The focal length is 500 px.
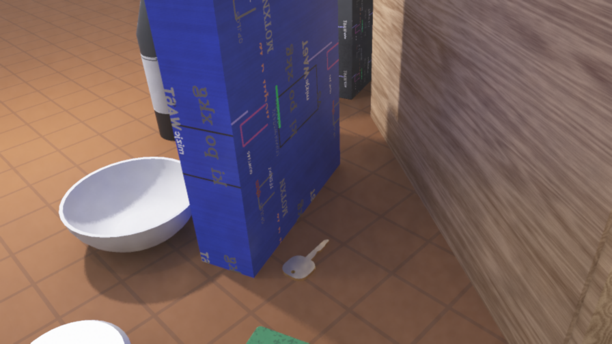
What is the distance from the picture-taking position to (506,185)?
13.68 inches

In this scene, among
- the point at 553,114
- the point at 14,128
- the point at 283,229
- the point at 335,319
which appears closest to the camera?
the point at 553,114

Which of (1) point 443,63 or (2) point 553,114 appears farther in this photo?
(1) point 443,63

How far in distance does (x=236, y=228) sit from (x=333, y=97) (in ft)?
0.63

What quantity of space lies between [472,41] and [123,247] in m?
0.34

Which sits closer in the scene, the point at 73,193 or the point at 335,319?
the point at 335,319

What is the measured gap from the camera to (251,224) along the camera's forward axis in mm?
420

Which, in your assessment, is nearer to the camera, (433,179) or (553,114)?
(553,114)

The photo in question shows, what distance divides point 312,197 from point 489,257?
0.667 ft

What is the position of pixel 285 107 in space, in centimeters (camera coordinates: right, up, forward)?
(-1.8, 5.6, 43.3)

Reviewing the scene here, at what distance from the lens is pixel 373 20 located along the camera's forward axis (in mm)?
617

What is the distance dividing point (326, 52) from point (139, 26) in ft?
0.80

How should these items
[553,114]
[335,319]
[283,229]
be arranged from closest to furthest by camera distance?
1. [553,114]
2. [335,319]
3. [283,229]

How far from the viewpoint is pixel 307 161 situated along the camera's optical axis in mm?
501

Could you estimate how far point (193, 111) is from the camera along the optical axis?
0.37 metres

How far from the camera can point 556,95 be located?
0.28 metres

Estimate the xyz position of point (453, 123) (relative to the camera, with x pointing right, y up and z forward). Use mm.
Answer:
(124, 41, 423)

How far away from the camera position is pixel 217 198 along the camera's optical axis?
1.345ft

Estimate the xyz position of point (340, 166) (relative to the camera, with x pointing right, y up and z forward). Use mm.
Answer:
(41, 7, 592)

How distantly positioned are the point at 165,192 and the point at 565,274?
0.39 meters

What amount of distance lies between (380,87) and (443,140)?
199 millimetres

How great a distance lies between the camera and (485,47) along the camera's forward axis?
1.151ft

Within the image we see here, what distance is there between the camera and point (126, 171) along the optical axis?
0.54 m
